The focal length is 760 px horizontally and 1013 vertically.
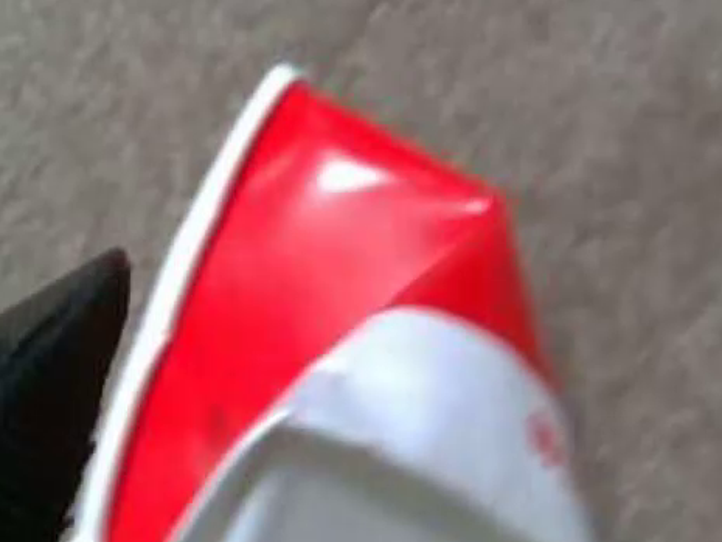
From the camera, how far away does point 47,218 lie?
0.20 m

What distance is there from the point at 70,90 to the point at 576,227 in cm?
13.8

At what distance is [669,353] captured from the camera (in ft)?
0.58

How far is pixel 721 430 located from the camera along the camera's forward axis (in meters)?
0.17

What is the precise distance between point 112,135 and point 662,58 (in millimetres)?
145

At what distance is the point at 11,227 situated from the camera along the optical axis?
0.676ft

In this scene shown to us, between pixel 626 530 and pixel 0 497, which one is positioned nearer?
pixel 0 497

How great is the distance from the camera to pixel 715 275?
0.587 ft

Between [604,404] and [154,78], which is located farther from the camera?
[154,78]

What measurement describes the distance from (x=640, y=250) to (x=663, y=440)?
0.113ft

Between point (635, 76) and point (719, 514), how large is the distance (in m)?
0.08

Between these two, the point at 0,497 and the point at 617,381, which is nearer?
the point at 0,497

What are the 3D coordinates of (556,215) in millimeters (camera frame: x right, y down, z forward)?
(49, -10, 187)

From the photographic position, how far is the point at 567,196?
7.38 inches

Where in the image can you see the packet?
[328, 438]

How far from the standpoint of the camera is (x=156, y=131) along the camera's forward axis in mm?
206

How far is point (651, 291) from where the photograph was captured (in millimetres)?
180

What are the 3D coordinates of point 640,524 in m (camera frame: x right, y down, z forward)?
(0.065, 0.044, 0.172)
